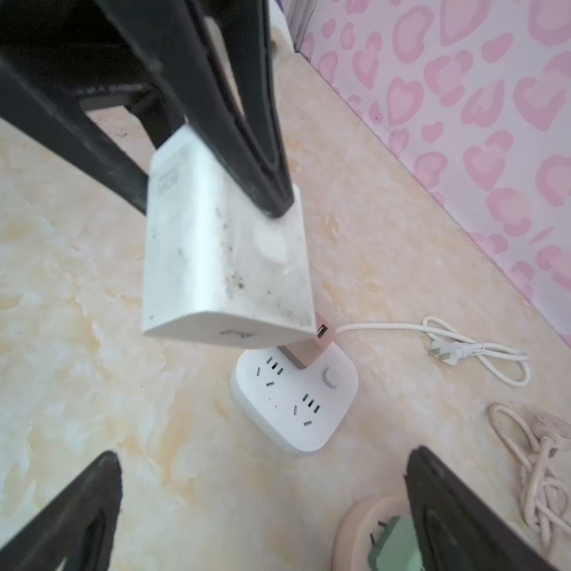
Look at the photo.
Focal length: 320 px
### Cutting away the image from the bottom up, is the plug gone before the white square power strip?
No

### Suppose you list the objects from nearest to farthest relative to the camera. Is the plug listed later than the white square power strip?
No

